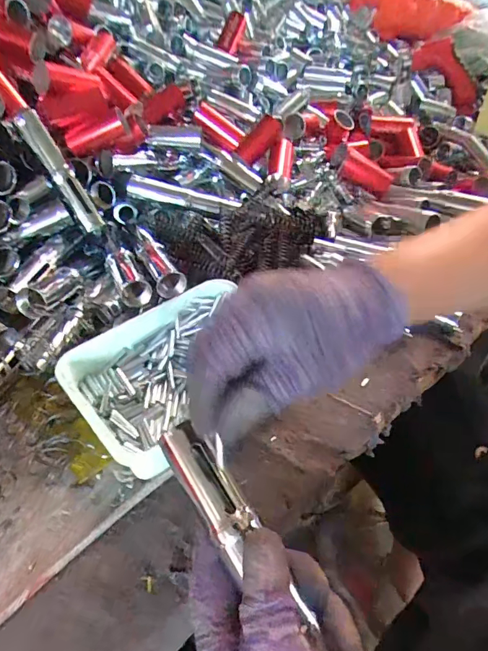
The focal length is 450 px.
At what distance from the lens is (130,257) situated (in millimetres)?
430

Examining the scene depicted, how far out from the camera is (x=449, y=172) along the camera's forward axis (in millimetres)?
566

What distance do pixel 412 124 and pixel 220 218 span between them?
0.353m

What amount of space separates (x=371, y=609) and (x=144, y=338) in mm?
578

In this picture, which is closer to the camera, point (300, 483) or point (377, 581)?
point (300, 483)

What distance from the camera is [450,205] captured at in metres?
0.499

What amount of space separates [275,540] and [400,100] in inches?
27.80

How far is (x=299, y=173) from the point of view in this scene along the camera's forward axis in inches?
21.25

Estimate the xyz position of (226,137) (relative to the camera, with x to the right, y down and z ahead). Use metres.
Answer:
(-0.021, -0.229, 0.538)

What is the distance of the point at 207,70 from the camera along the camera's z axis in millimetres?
599

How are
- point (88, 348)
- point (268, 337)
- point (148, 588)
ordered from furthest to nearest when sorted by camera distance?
point (88, 348), point (148, 588), point (268, 337)

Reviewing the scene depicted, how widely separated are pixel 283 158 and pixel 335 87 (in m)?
0.179

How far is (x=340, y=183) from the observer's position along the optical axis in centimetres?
54.0

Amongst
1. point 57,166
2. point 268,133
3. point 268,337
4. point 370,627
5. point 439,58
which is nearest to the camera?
point 268,337

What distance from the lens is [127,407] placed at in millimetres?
360

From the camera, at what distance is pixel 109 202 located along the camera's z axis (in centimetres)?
48.4

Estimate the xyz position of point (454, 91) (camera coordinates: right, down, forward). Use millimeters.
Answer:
(356, -395, 739)

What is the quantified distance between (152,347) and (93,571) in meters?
0.173

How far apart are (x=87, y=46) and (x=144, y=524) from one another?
1.774 feet

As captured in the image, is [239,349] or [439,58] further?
[439,58]

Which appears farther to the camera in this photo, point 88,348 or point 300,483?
point 88,348

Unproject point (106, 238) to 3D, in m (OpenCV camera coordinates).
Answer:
(-0.147, -0.093, 0.476)

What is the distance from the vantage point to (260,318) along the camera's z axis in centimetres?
20.7
